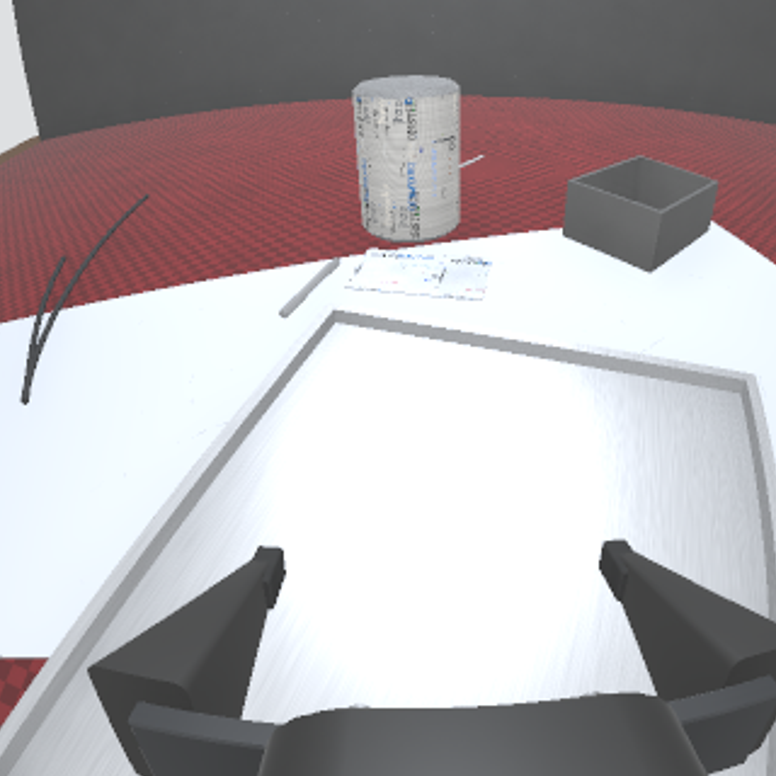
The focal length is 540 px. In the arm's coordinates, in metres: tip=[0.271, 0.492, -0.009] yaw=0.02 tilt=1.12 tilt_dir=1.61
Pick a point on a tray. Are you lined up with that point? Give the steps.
Tray: pixel (411, 575)
Where the gripper would land if lowered vertically: (443, 614)
Offset right in the image ~ -0.010 m
Offset up in the image ~ 0.015 m
Image right, in the arm's axes = (cos(yaw), sin(yaw)) = (cos(0.02), sin(0.02)) = (1.000, 0.020)
Image up, in the arm's axes = (-sin(yaw), cos(yaw)) = (-0.020, 1.000)
Move = offset right * image right + offset up * image up = -0.010 * (1.000, 0.020) + 0.015 * (-0.020, 1.000) = (-0.010, 0.015) m
Goal = tip + move = (0.271, 0.492) + (-0.010, 0.015) = (0.261, 0.507) m
Length of the move = sqrt((-0.010)**2 + 0.015**2) = 0.018 m
Lined up (within 0.02 m)? 0.018 < 0.02, so yes
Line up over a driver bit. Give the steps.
Driver bit: pixel (309, 287)
Where the gripper would land if lowered vertically: (443, 614)
Offset right in the image ~ -0.071 m
Offset up in the image ~ 0.205 m
Image right, in the arm's axes = (cos(yaw), sin(yaw)) = (cos(0.02), sin(0.02)) = (1.000, 0.020)
Image up, in the arm's axes = (-sin(yaw), cos(yaw)) = (-0.020, 1.000)
Move = offset right * image right + offset up * image up = -0.071 * (1.000, 0.020) + 0.205 * (-0.020, 1.000) = (-0.075, 0.204) m
Goal = tip + move = (0.271, 0.492) + (-0.075, 0.204) = (0.196, 0.696) m
Length of the move = sqrt((-0.075)**2 + 0.204**2) = 0.217 m
Lined up already (within 0.02 m)? 0.217 >= 0.02, so no
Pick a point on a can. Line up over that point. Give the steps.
Can: pixel (408, 156)
Where the gripper would land if lowered vertically: (443, 614)
Offset right in the image ~ -0.009 m
Offset up in the image ~ 0.270 m
Image right, in the arm's axes = (cos(yaw), sin(yaw)) = (cos(0.02), sin(0.02)) = (1.000, 0.020)
Image up, in the arm's axes = (-sin(yaw), cos(yaw)) = (-0.020, 1.000)
Move = offset right * image right + offset up * image up = -0.009 * (1.000, 0.020) + 0.270 * (-0.020, 1.000) = (-0.014, 0.270) m
Goal = tip + move = (0.271, 0.492) + (-0.014, 0.270) = (0.257, 0.762) m
Length of the move = sqrt((-0.014)**2 + 0.270**2) = 0.270 m
Lined up already (within 0.02 m)? 0.270 >= 0.02, so no
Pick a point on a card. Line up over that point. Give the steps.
Card: pixel (420, 275)
Where the gripper would land if lowered vertically: (443, 614)
Offset right in the image ~ -0.004 m
Offset up in the image ~ 0.222 m
Image right, in the arm's axes = (cos(yaw), sin(yaw)) = (cos(0.02), sin(0.02)) = (1.000, 0.020)
Image up, in the arm's axes = (-sin(yaw), cos(yaw)) = (-0.020, 1.000)
Move = offset right * image right + offset up * image up = -0.004 * (1.000, 0.020) + 0.222 * (-0.020, 1.000) = (-0.008, 0.222) m
Goal = tip + move = (0.271, 0.492) + (-0.008, 0.222) = (0.263, 0.714) m
Length of the move = sqrt((-0.008)**2 + 0.222**2) = 0.222 m
Lined up already (within 0.02 m)? 0.222 >= 0.02, so no
